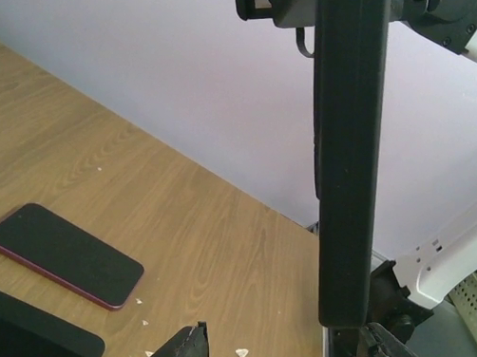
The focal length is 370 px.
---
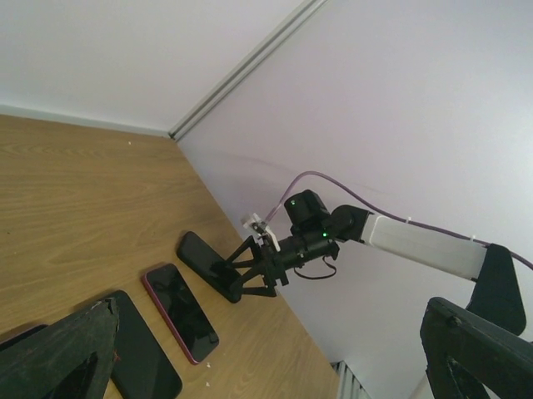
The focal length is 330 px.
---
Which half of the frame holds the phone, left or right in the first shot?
Left.
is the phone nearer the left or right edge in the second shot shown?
Left.
